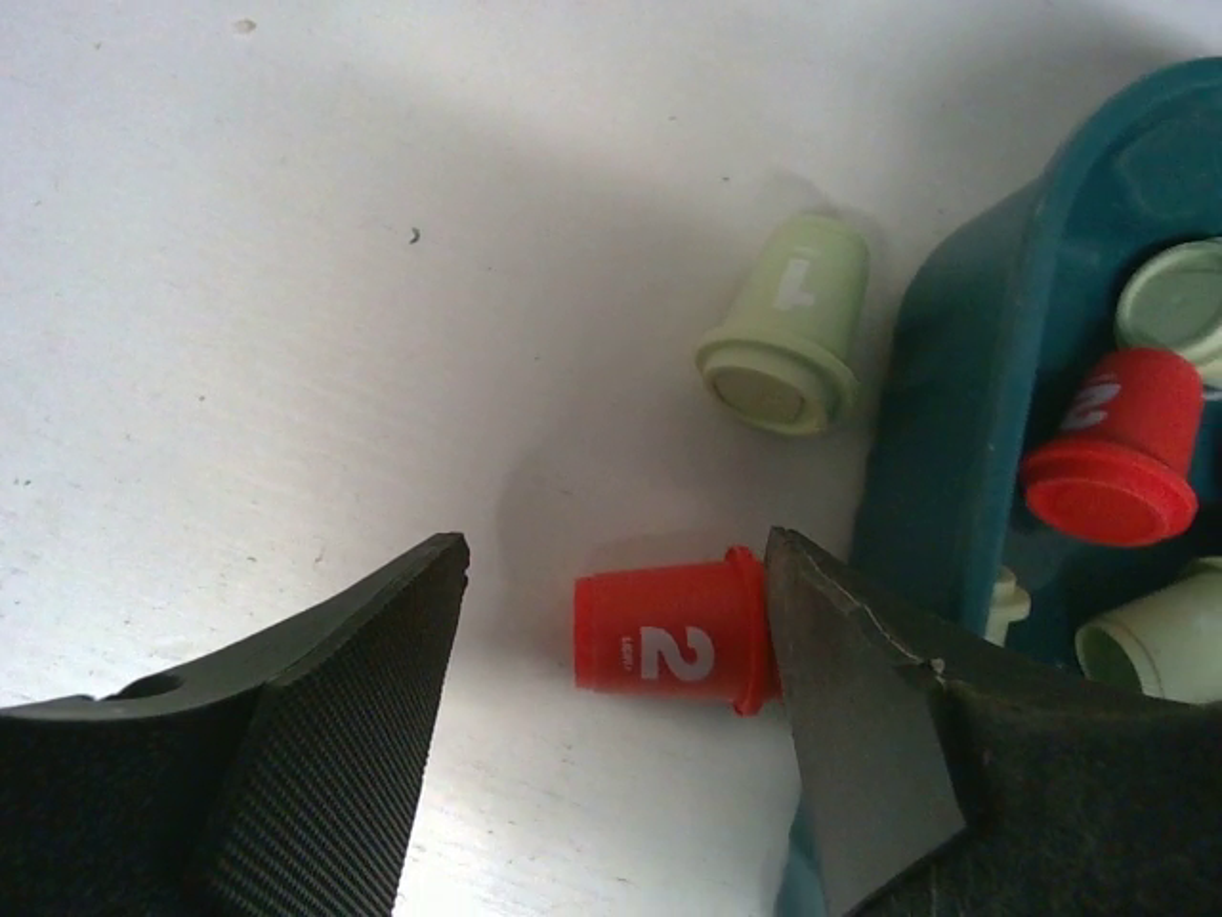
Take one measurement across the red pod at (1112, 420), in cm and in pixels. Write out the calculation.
True size ≈ 4.7 cm
Endpoints: (1105, 543), (1117, 352)
Apparent size = sqrt((1117 - 1105)^2 + (543 - 352)^2) = 191 px
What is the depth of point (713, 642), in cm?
14.9
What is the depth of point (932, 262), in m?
0.18
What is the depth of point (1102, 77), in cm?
20.6
